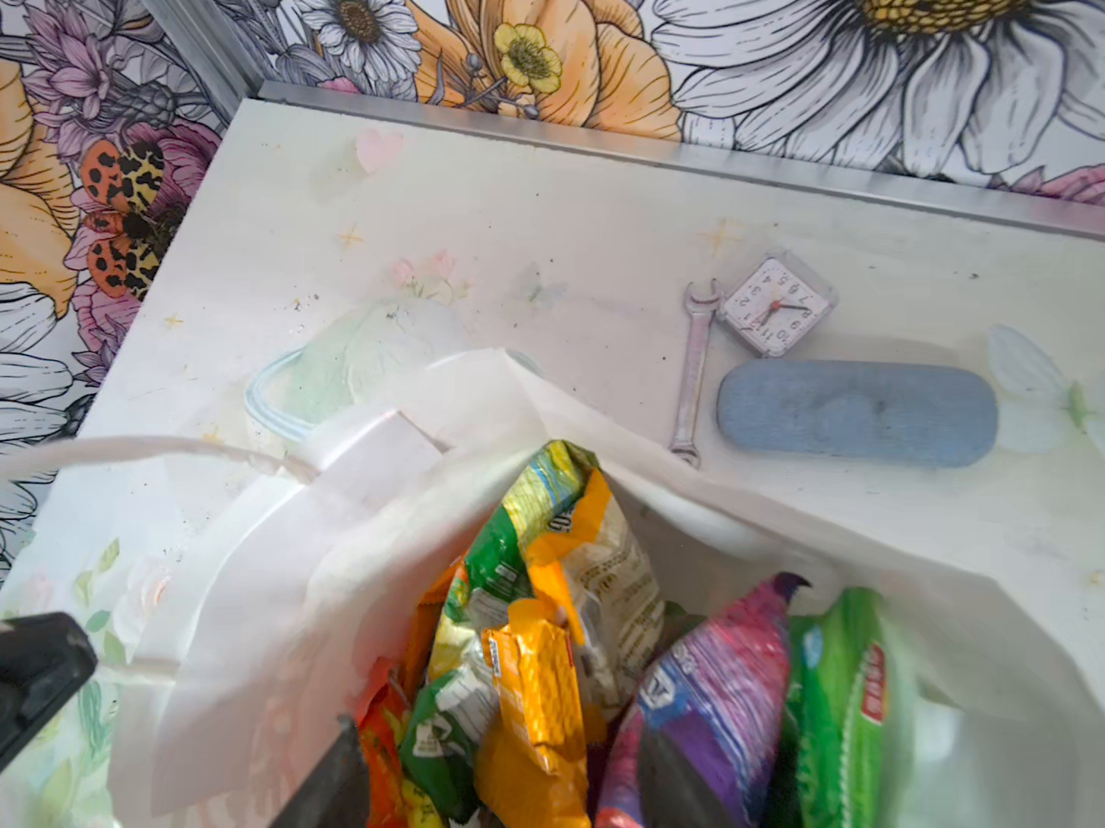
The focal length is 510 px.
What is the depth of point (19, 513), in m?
0.519
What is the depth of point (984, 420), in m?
0.314
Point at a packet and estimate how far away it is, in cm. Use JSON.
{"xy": [710, 696], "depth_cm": 14.8}
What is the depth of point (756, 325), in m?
0.366
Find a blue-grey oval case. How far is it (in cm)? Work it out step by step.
Location: (882, 411)
Edges: (854, 457), (861, 362)
Size in the image = √((861 - 854)² + (457 - 362)²) = 95 px
Actual size ≈ 5.8 cm
Depth = focal length · actual size / size in the image = 510 · 5.8 / 95 = 31.1 cm
